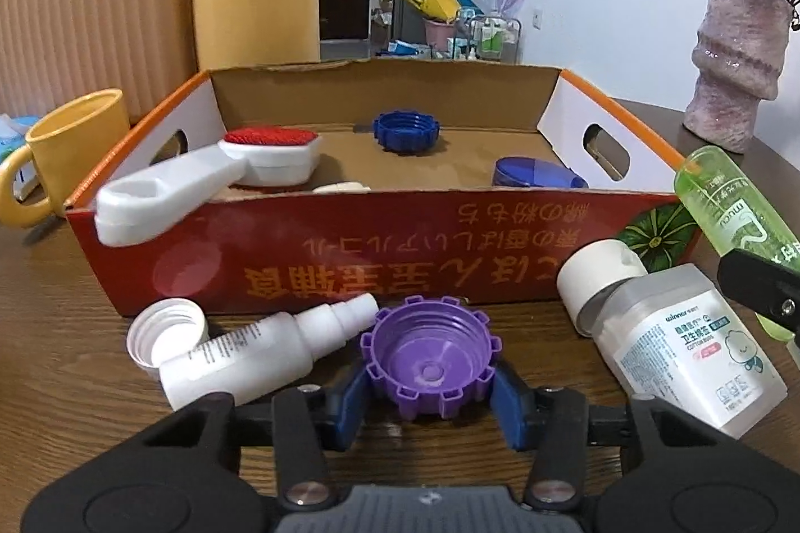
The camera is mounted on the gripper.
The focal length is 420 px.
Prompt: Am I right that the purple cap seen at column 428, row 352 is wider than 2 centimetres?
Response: Yes

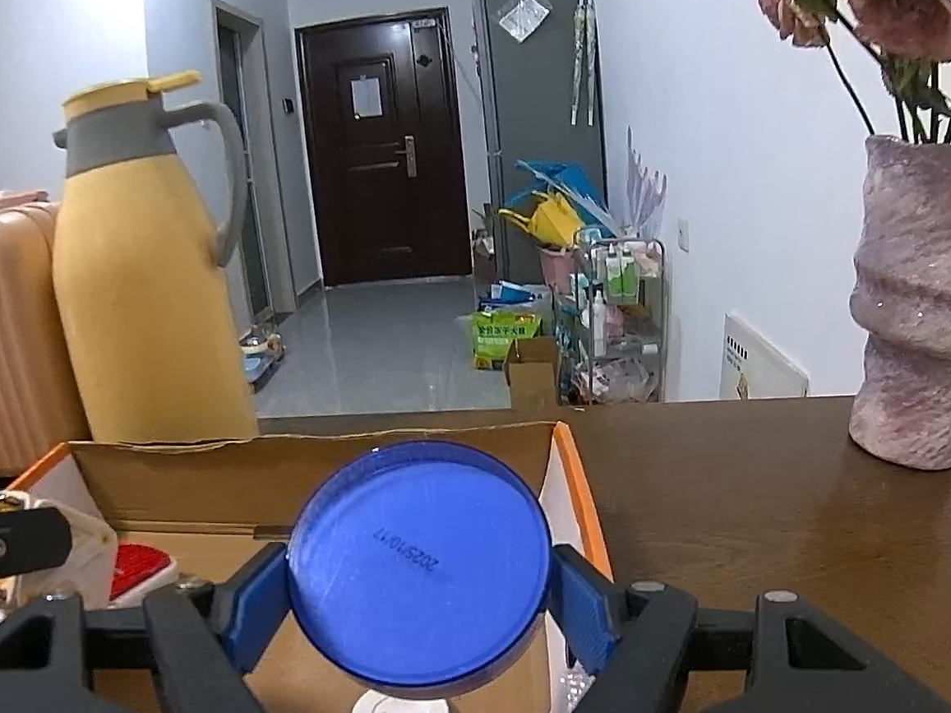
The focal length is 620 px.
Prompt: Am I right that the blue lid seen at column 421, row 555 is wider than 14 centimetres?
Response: No

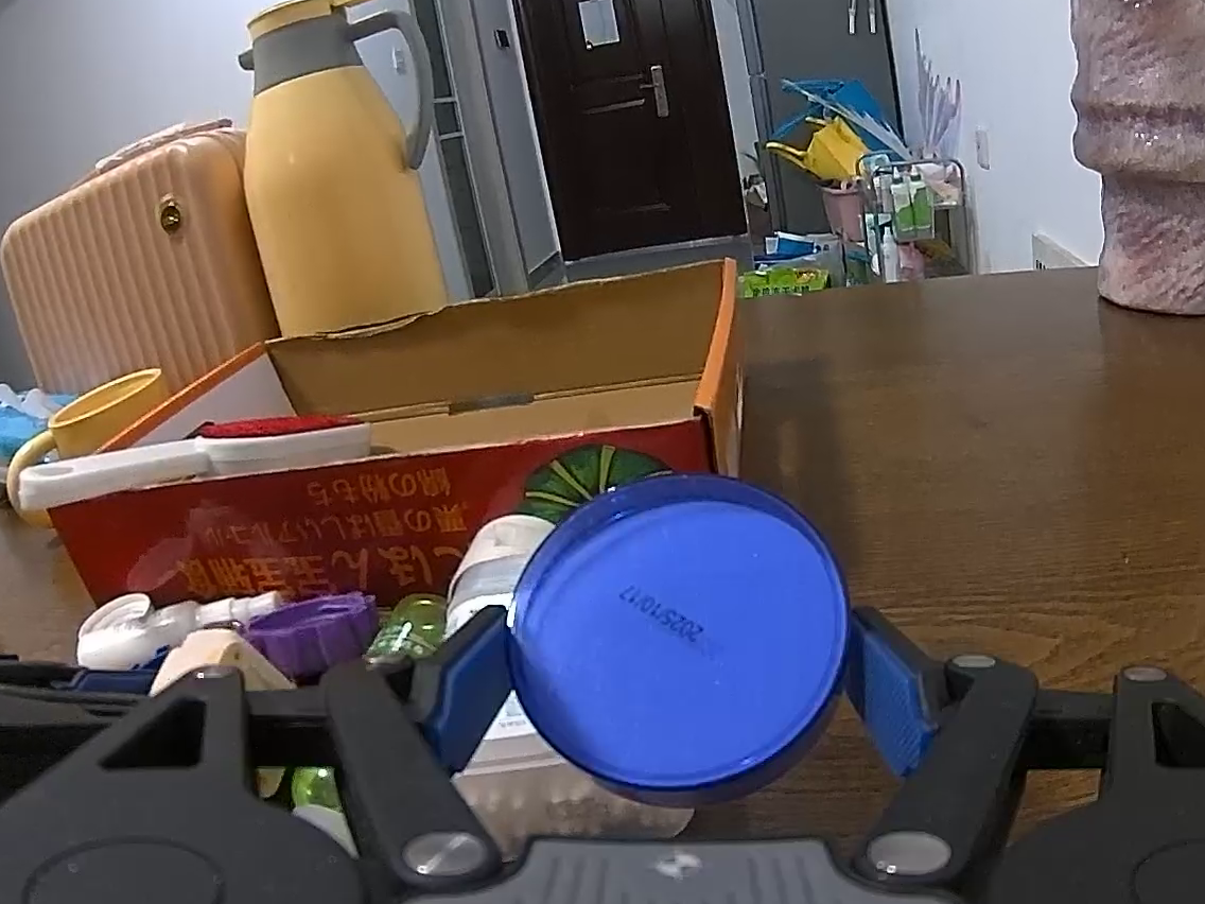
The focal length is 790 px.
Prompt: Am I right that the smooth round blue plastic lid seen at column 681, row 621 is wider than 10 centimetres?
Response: No

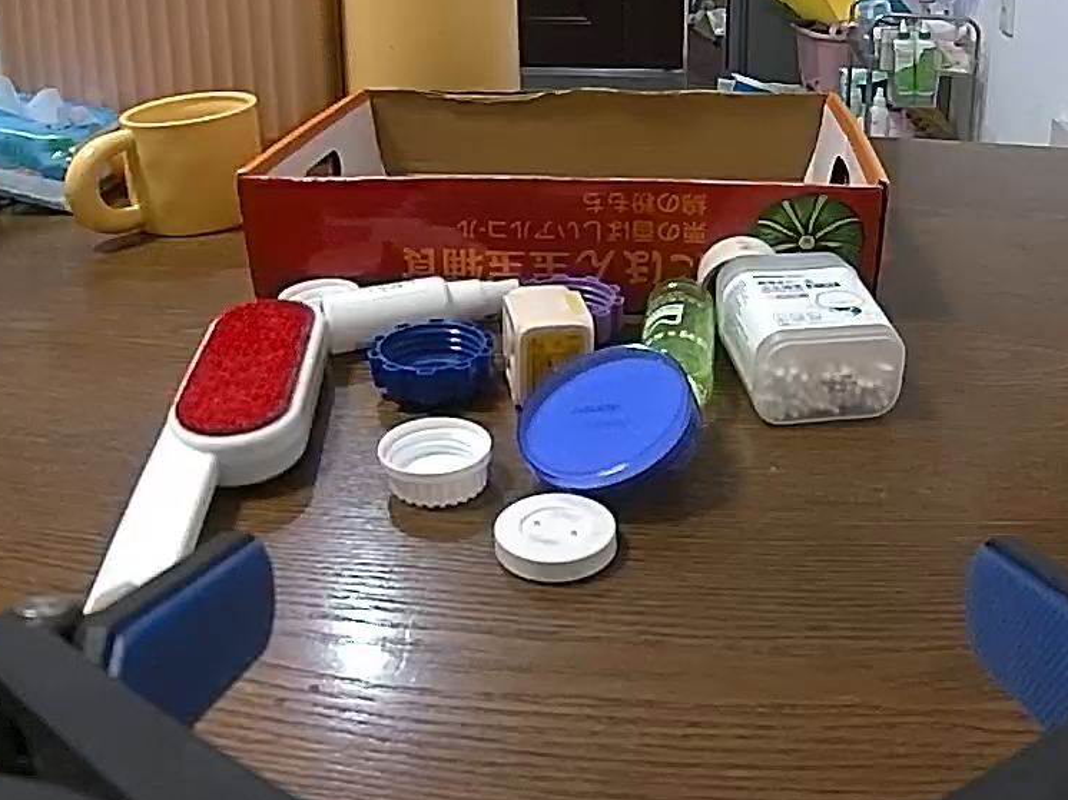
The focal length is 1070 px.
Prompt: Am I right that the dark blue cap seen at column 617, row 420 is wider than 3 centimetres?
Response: Yes

